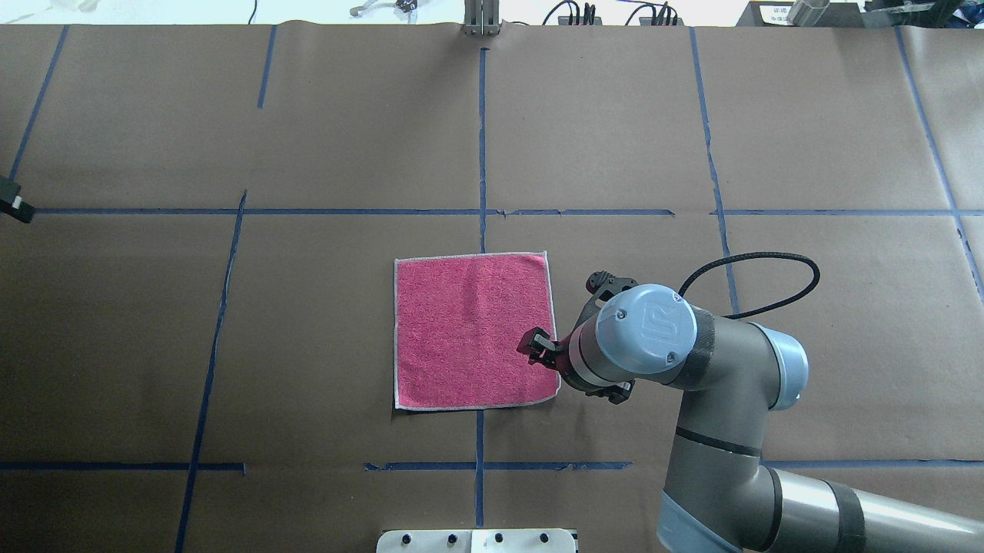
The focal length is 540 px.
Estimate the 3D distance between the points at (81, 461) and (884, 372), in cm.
117.7
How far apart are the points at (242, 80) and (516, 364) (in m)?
0.723
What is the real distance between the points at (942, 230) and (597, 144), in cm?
58.9
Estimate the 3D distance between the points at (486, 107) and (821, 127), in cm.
60.4
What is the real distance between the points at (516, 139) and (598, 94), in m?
0.179
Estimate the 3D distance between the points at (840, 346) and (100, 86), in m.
1.340
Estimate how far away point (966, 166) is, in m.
0.936
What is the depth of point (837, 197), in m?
0.911
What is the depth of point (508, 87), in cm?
98.7
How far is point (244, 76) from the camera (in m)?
0.991
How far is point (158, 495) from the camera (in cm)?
73.6
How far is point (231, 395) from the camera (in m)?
0.789
